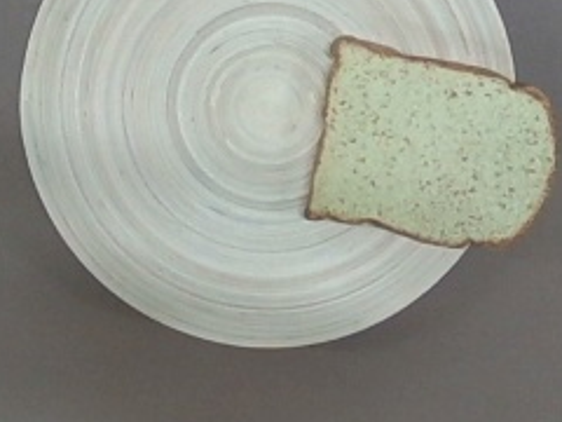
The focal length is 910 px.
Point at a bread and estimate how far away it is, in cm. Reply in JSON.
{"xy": [432, 146], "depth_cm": 54.4}
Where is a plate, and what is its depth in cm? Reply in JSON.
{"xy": [202, 148], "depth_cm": 58.2}
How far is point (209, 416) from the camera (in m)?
0.626
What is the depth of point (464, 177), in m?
0.541
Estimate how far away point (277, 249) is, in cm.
58.6
